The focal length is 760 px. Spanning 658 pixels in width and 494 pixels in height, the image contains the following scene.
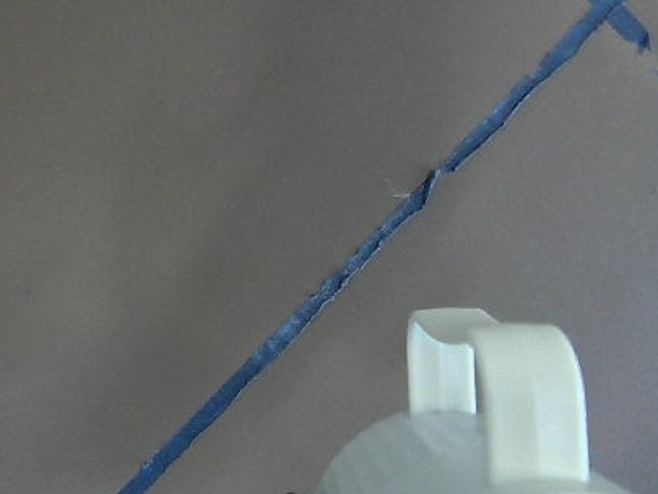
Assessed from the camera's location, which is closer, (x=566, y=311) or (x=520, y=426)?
(x=520, y=426)

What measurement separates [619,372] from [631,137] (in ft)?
0.385

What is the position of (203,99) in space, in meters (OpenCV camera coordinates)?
(-0.058, -0.068, 0.346)

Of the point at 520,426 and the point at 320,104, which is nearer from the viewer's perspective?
the point at 520,426

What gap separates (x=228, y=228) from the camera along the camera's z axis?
1.174 ft

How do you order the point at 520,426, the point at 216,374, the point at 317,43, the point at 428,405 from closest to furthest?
1. the point at 520,426
2. the point at 428,405
3. the point at 317,43
4. the point at 216,374

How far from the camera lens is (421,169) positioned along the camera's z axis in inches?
14.22

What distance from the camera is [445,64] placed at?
1.158 ft

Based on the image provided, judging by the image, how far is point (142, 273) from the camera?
0.358m

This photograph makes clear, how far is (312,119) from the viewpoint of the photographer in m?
0.352

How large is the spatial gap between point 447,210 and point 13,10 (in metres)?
0.219

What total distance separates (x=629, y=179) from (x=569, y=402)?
0.797 ft

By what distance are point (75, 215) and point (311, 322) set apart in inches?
4.88

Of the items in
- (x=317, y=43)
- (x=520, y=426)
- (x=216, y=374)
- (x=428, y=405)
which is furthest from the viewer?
(x=216, y=374)

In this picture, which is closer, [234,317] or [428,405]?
[428,405]

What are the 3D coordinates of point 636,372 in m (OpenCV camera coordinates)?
(0.154, 0.063, 0.391)

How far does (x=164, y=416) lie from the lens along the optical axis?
1.222 ft

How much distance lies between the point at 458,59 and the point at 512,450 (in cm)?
23.8

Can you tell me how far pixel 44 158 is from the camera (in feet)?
1.129

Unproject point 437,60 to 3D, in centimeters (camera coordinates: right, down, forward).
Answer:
(5.0, -8.5, 35.2)

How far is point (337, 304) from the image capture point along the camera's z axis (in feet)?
1.213

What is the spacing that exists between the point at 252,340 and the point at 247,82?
124 mm

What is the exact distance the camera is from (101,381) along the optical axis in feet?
1.201
